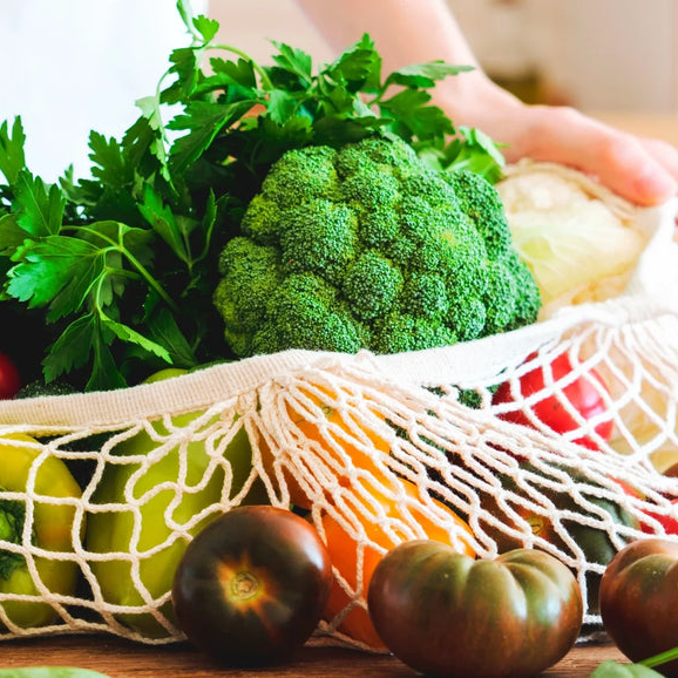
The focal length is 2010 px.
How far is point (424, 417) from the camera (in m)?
0.718
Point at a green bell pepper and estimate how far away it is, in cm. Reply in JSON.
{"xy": [157, 514], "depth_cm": 72.3}
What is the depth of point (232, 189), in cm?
82.6
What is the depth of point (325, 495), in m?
0.722
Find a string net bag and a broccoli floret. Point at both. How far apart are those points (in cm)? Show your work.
String net bag: at (314, 454), depth ≈ 72.3 cm
Broccoli floret: at (371, 256), depth ≈ 77.6 cm
Offset in the image plane ≈ 7.9 cm
Depth offset = 77.6 - 72.3 = 5.3 cm
Total distance = sqrt(offset in the image plane^2 + depth offset^2) = sqrt(7.9^2 + 5.3^2) = 9.5 cm
